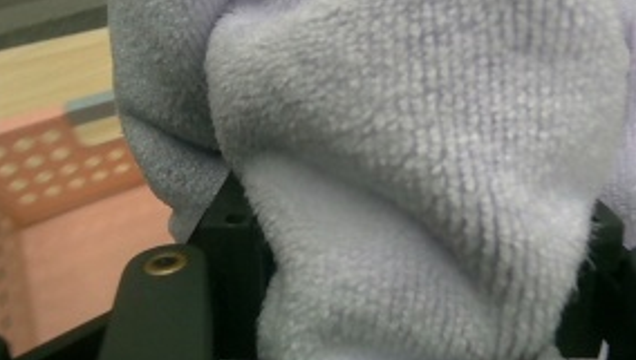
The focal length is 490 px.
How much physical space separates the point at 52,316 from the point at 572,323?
0.32 m

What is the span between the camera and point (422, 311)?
0.213 ft

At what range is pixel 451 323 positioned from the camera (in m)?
0.07

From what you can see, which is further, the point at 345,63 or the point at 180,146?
the point at 180,146

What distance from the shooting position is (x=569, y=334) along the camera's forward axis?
0.08 metres

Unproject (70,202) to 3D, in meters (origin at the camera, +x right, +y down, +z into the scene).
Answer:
(-0.172, 0.015, 0.350)

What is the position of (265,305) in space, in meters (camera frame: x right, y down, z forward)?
(-0.008, 0.019, 0.075)

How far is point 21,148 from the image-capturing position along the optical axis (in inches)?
11.99

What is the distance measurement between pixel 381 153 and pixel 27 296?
326 mm

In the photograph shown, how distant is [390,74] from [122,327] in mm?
45

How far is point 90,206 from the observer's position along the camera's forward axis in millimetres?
357

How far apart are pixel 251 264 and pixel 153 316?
17 mm

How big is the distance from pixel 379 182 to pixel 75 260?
0.32m

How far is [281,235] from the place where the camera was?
7.3cm

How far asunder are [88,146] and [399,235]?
309 mm

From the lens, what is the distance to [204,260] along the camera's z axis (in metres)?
0.07

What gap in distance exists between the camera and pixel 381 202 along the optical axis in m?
0.07

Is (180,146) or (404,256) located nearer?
(404,256)

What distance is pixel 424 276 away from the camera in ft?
0.21

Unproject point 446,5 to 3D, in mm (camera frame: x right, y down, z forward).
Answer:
(15, -21, 56)
